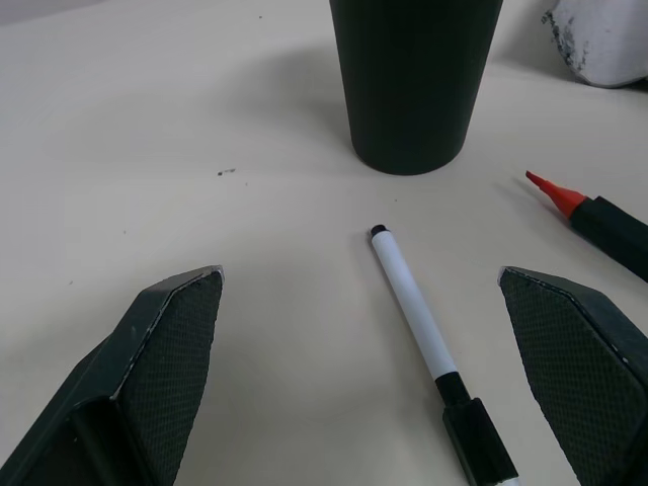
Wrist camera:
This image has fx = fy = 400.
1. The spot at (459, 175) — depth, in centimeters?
20.0 cm.
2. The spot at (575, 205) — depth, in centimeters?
17.0 cm.
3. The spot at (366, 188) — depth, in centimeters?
20.2 cm.
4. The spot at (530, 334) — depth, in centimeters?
8.9 cm.
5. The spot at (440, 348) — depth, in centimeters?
14.2 cm.
